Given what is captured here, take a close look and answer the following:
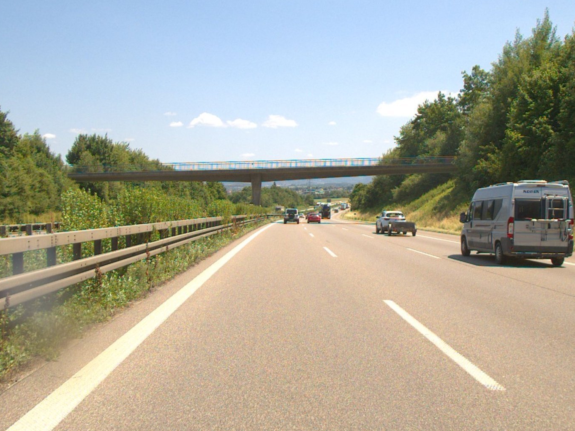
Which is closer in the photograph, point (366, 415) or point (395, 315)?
point (366, 415)

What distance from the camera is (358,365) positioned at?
6740 mm

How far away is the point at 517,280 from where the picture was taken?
1547 cm

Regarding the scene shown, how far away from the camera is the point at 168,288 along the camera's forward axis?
1295 centimetres

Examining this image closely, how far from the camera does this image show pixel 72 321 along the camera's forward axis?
8.47 metres

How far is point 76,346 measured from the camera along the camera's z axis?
744cm

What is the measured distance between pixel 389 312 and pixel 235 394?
497 cm

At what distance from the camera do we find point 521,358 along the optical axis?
23.4 ft

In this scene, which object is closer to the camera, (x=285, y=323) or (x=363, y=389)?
(x=363, y=389)

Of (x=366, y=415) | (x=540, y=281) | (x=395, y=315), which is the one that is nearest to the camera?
(x=366, y=415)

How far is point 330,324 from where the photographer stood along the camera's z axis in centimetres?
914

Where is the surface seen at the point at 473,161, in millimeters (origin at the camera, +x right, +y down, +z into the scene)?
(20735, -5684, 75647)

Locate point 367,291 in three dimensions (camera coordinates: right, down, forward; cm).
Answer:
(151, 136, 1279)

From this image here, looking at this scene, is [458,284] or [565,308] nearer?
[565,308]

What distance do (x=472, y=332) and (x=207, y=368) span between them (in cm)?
374

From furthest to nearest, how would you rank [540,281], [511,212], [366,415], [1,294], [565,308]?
[511,212], [540,281], [565,308], [1,294], [366,415]

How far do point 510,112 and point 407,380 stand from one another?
67.3 metres

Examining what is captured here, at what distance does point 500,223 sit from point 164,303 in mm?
13868

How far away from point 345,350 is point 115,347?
2501mm

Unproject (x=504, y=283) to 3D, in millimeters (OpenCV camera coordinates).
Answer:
(4703, 1403, 14783)

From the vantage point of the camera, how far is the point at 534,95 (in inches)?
2338

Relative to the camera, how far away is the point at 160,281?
1373 centimetres

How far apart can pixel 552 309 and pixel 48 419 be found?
849 centimetres
